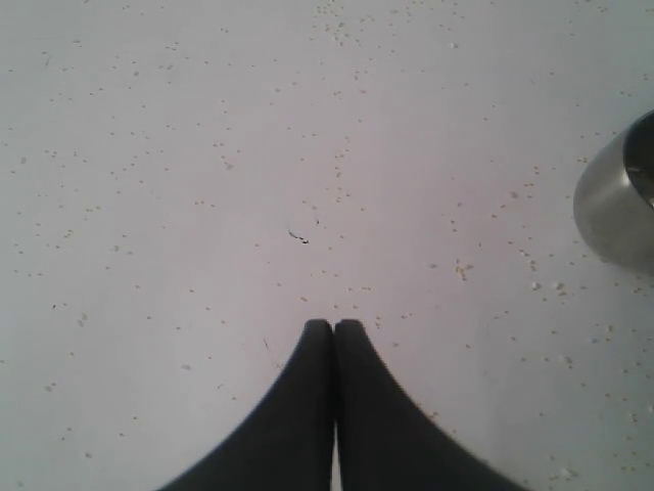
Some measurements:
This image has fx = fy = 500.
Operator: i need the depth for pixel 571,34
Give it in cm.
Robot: Around 37.1 cm.
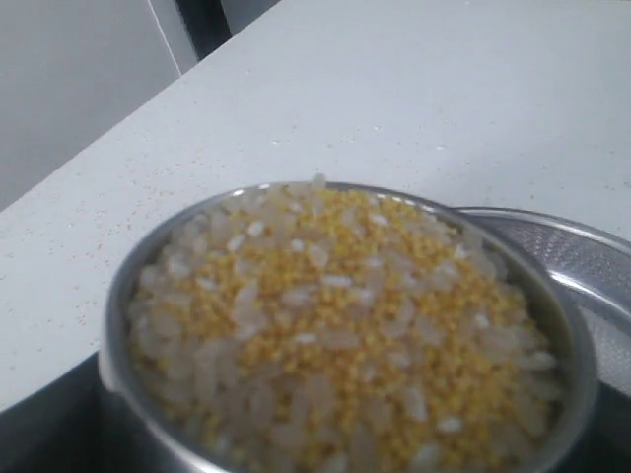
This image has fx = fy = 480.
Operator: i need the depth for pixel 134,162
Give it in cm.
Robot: Around 43.4 cm.
